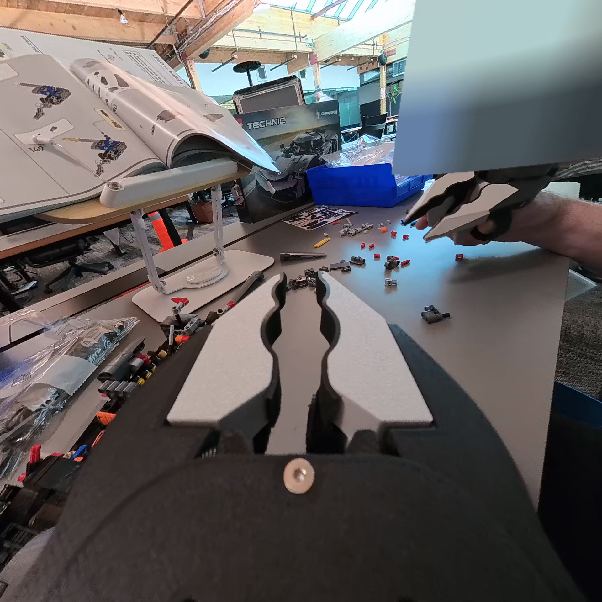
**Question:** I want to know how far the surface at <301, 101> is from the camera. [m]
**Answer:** Depth: 0.947 m.

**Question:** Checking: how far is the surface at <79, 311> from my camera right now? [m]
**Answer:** The camera is 0.448 m from the surface at <79, 311>.

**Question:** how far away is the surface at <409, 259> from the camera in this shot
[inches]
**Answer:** 15.5 in, roughly.

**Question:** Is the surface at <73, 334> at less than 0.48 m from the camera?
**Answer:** Yes.

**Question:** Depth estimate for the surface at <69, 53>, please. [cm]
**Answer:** That's 36.6 cm.

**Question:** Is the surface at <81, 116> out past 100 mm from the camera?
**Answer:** Yes.

